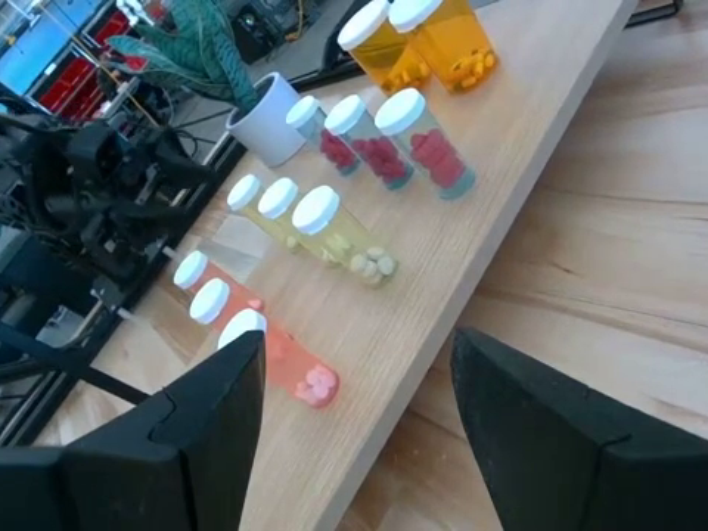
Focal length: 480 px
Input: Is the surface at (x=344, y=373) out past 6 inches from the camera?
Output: yes
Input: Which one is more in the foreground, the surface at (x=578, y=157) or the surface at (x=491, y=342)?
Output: the surface at (x=491, y=342)
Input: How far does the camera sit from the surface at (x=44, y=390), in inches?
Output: 29.1 inches
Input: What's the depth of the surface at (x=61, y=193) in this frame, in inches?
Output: 20.2 inches
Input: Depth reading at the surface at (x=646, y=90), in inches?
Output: 11.9 inches
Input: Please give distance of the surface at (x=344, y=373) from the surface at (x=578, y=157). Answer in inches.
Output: 7.7 inches
